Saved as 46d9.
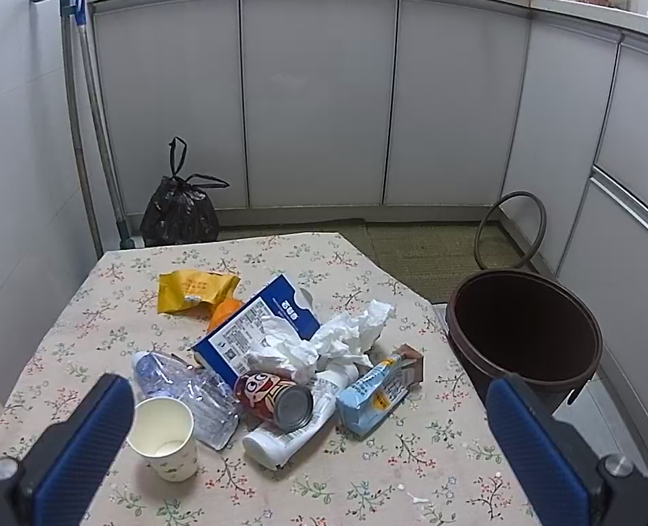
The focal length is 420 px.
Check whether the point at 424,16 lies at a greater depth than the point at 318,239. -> Yes
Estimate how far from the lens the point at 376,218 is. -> 128.4 cm
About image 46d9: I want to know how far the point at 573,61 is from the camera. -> 80.4 cm
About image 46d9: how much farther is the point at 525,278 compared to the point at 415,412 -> 18.1 cm
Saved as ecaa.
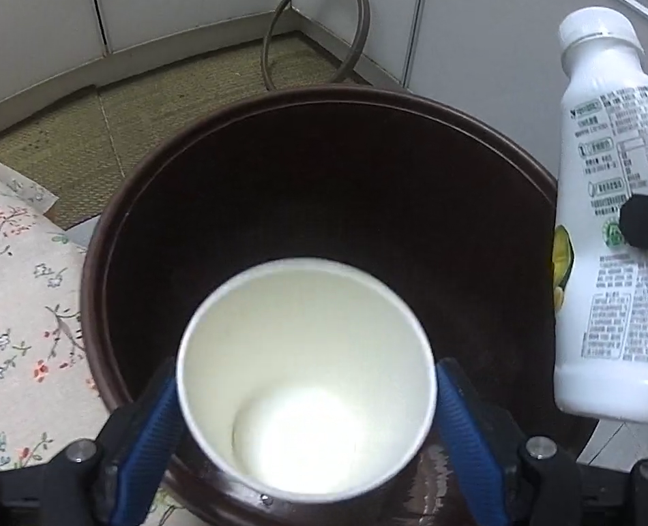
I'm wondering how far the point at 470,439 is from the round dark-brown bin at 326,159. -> 22.9 cm
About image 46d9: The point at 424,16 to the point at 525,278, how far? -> 71.7 cm
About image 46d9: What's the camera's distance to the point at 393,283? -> 68.0 cm
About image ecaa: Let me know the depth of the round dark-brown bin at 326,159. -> 28.2 cm
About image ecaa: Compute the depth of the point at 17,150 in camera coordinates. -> 61.4 cm
